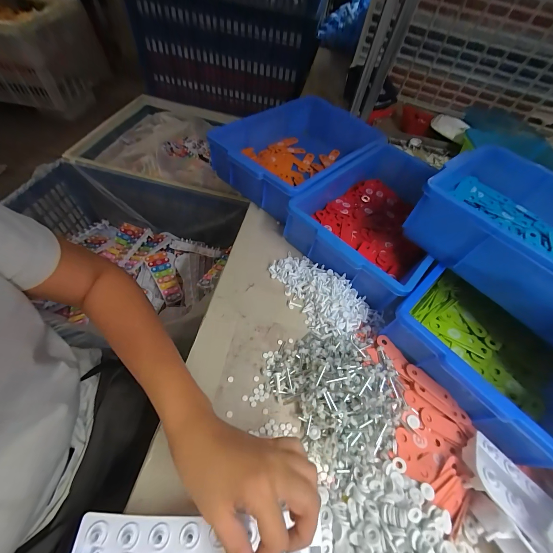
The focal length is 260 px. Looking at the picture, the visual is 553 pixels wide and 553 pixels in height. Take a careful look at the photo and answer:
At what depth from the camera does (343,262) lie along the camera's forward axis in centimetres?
42.4

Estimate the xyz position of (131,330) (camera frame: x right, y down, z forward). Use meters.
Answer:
(-0.170, 0.063, 0.302)

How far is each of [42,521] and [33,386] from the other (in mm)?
180

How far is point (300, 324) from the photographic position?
422 millimetres

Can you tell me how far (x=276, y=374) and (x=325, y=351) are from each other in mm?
80

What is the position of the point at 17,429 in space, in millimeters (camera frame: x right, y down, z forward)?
(-263, 156, 263)

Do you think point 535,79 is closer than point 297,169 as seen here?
No

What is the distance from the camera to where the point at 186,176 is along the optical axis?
1.090 metres

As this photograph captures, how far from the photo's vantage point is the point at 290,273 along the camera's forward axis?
465 millimetres

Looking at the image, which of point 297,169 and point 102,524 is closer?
point 102,524

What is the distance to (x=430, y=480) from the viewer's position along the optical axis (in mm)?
308

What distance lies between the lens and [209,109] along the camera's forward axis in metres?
1.273

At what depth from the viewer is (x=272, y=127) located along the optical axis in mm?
673

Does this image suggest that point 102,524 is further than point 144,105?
No

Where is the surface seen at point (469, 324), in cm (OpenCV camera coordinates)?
(32.7, 8.1, 43.7)

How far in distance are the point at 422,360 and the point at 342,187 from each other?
38.8cm

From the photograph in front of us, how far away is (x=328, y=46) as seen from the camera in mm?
1210

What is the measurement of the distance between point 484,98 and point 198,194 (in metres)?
1.122

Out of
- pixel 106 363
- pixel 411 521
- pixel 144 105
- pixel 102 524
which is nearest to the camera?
pixel 102 524

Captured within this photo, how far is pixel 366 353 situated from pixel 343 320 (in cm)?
5.8

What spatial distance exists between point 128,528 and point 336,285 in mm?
379

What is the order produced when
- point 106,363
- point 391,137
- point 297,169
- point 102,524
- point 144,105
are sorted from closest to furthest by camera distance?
point 102,524, point 106,363, point 297,169, point 391,137, point 144,105

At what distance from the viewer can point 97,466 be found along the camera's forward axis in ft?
1.102
